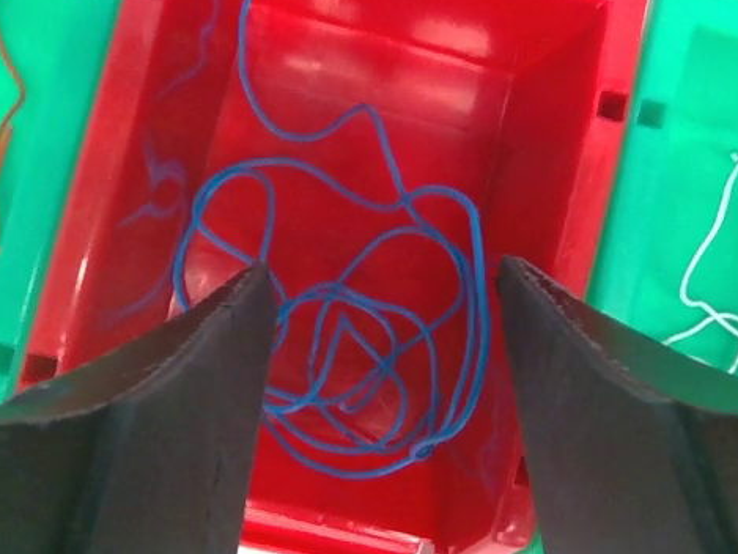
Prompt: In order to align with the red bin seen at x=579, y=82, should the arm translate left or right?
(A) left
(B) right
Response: B

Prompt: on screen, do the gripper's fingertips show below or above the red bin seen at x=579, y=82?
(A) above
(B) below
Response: B

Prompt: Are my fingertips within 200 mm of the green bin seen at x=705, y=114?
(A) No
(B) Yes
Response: B

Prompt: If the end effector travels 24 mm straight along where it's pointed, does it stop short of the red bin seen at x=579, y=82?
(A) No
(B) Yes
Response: B

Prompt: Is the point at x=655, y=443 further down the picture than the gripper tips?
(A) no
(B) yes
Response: B

